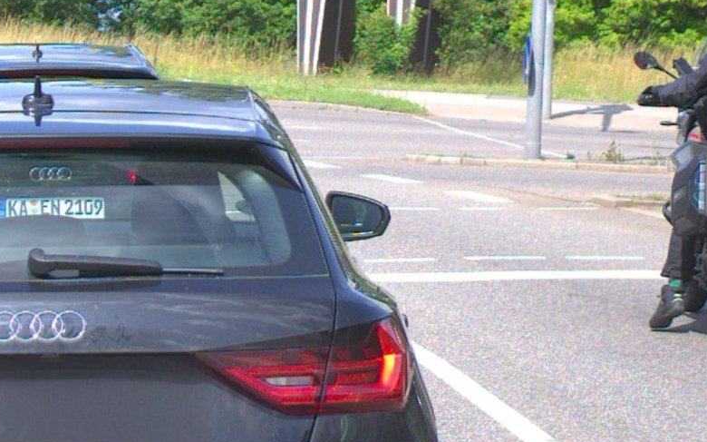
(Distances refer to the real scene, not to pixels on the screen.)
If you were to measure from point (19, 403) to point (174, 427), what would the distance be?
0.32m

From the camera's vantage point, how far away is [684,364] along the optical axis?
14440mm

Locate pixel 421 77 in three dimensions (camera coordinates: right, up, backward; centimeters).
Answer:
(126, 263, -5743)

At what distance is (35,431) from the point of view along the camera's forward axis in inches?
244

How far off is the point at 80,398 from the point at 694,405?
7098 mm

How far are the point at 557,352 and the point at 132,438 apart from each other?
8.56 metres

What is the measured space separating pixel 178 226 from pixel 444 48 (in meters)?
56.7

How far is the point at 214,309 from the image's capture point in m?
6.20

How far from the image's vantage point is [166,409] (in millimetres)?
6265

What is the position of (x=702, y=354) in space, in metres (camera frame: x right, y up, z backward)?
(1.65, -0.62, -14.89)

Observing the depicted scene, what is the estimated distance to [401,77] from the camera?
57221 mm

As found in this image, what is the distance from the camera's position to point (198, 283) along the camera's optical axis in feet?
20.5

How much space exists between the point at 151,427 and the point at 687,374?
317 inches

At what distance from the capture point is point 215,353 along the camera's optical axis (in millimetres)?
6184

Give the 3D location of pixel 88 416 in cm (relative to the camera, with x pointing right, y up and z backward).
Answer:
(-54, -39, -629)

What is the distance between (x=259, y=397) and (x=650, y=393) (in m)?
7.27

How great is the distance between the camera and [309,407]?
627 centimetres

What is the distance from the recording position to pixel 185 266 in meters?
6.54
